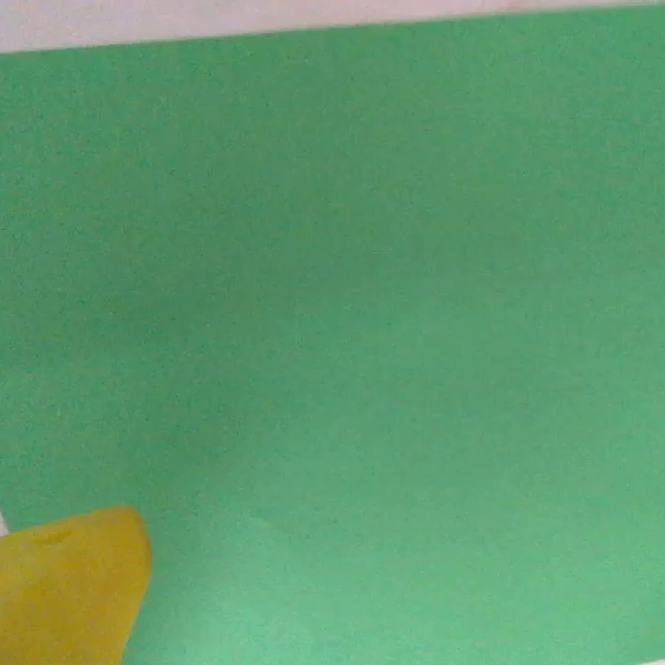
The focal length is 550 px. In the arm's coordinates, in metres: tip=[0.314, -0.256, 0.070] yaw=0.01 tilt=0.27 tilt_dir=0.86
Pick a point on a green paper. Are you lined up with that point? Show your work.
Green paper: pixel (363, 304)
Spot straight below the gripper: (382, 418)
Error right in the picture ≈ -0.004 m
Error up in the picture ≈ 0.031 m
Picture right, in the arm's axes = (cos(yaw), sin(yaw)) = (cos(0.01), sin(0.01)) = (1.000, 0.010)
Picture up, in the arm's axes = (-sin(yaw), cos(yaw)) = (-0.010, 1.000)
Move = error right * picture right + error up * picture up = -0.004 * (1.000, 0.010) + 0.031 * (-0.010, 1.000) = (-0.004, 0.031) m
Target = tip + move = (0.314, -0.256) + (-0.004, 0.031) = (0.310, -0.225) m
Length of the move = sqrt((-0.004)^2 + 0.031^2) = 0.031 m
Lined up (within 0.02 m)? 0.031 >= 0.02, so no
